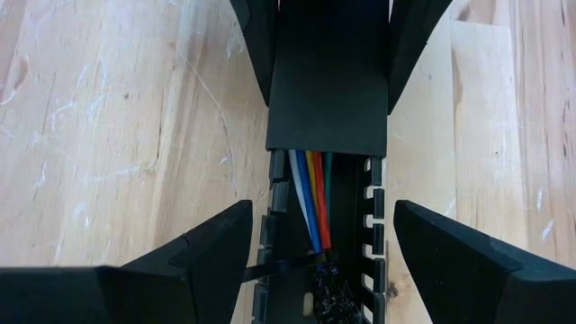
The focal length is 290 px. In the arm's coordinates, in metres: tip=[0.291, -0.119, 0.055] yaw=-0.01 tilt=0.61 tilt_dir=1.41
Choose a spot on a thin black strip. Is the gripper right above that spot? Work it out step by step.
Thin black strip: at (271, 266)
Going straight down, the gripper lands at: (306, 220)
Offset right in the picture ≈ -0.017 m
Offset up in the picture ≈ -0.019 m
Picture right, in the arm's axes = (cos(yaw), sin(yaw)) = (cos(-0.01), sin(-0.01)) = (1.000, -0.010)
Picture up, in the arm's axes = (-sin(yaw), cos(yaw)) = (0.010, 1.000)
Move = offset right × picture right + offset up × picture up = -0.017 × (1.000, -0.010) + (-0.019) × (0.010, 1.000) = (-0.017, -0.019) m
Target = tip + move = (0.291, -0.119) + (-0.017, -0.019) = (0.274, -0.138) m
Distance to move = √((-0.017)² + (-0.019)²) = 0.025 m
Lined up (within 0.02 m)? 0.025 ≥ 0.02, so no
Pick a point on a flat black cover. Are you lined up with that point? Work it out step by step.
Flat black cover: at (328, 82)
Going straight down, the gripper lands at: (306, 220)
Offset right in the picture ≈ 0.006 m
Offset up in the picture ≈ 0.057 m
Picture right, in the arm's axes = (cos(yaw), sin(yaw)) = (cos(-0.01), sin(-0.01)) = (1.000, -0.010)
Picture up, in the arm's axes = (-sin(yaw), cos(yaw)) = (0.010, 1.000)
Move = offset right × picture right + offset up × picture up = 0.006 × (1.000, -0.010) + 0.057 × (0.010, 1.000) = (0.007, 0.057) m
Target = tip + move = (0.291, -0.119) + (0.007, 0.057) = (0.298, -0.062) m
Distance to move = √(0.007² + 0.057²) = 0.057 m
Lined up (within 0.02 m)? 0.057 ≥ 0.02, so no
